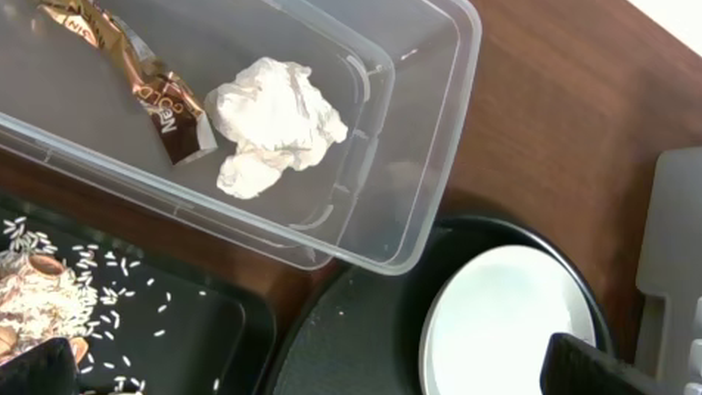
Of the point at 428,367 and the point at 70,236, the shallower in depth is the point at 70,236.
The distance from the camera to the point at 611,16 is 55 cm.
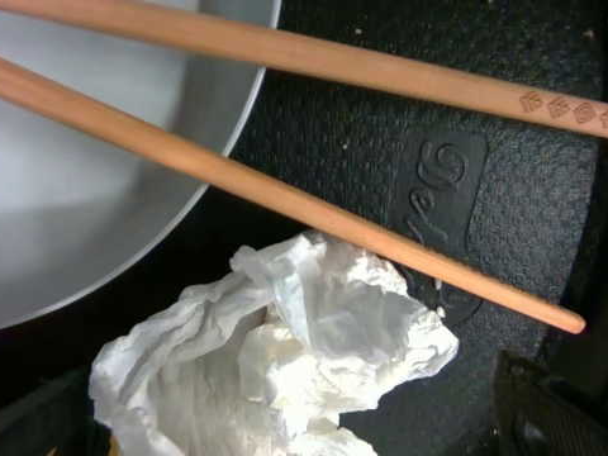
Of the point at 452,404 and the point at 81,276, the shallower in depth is the point at 81,276.
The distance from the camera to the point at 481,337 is 14 cm.
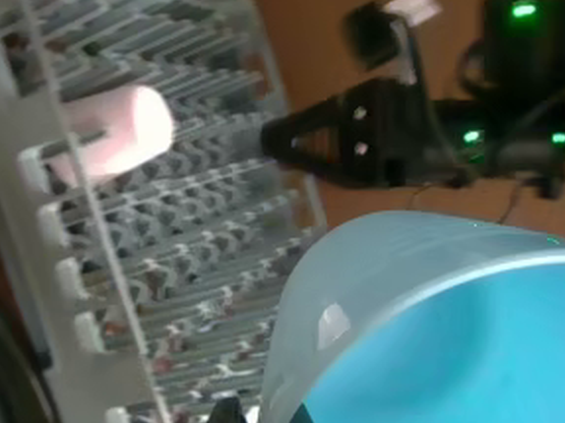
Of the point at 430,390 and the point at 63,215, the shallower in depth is the point at 430,390.
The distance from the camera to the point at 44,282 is 45 cm.
